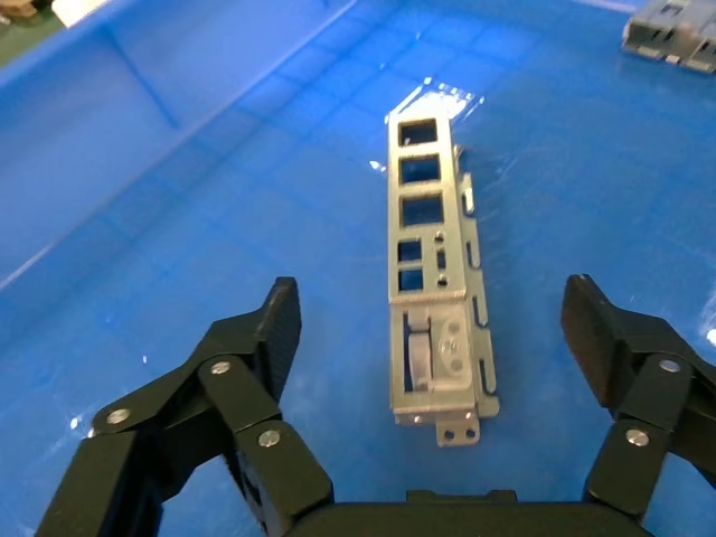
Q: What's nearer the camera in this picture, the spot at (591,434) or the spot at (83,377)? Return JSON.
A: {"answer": "spot at (591,434)"}
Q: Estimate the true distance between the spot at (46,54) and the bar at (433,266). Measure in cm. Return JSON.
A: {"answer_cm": 19.8}
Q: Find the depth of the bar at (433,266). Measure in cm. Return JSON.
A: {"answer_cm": 16.9}
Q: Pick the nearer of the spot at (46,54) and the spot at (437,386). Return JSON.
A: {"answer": "spot at (437,386)"}
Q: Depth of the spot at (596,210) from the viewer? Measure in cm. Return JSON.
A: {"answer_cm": 19.5}
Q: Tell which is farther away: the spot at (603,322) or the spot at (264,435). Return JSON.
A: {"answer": "spot at (603,322)"}
